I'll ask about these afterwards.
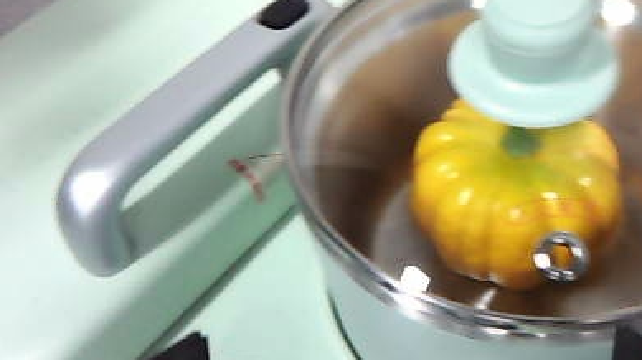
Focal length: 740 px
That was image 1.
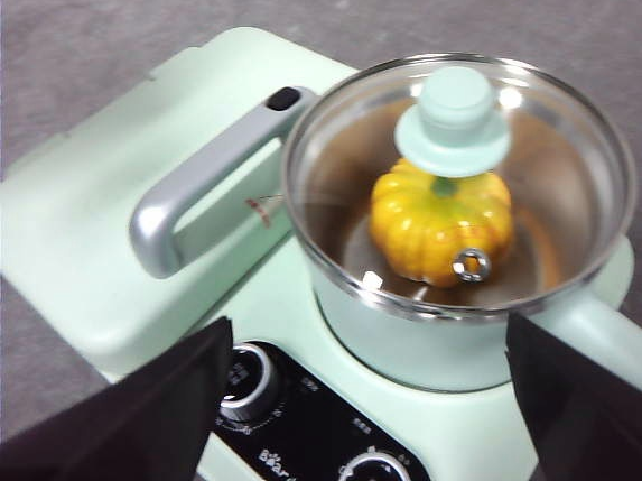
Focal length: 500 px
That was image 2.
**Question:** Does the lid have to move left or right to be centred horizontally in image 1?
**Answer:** left

